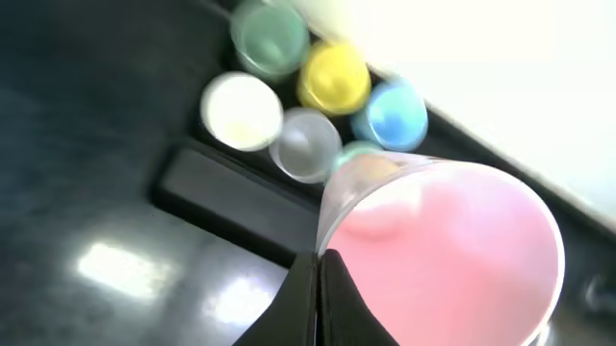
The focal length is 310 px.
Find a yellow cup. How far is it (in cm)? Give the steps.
Position in the image: (334, 77)
Opposite edges: (332, 115), (335, 43)
Apparent span = √((335 − 332)² + (115 − 43)²) = 72 px
Actual span ≈ 8.1 cm
Depth = focal length × actual span / apparent span = 310 × 8.1 / 72 = 34.9 cm
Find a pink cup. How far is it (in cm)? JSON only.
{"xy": [446, 239], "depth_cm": 14.9}
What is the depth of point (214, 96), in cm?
31.6
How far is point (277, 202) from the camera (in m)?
0.412
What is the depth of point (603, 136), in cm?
33.6
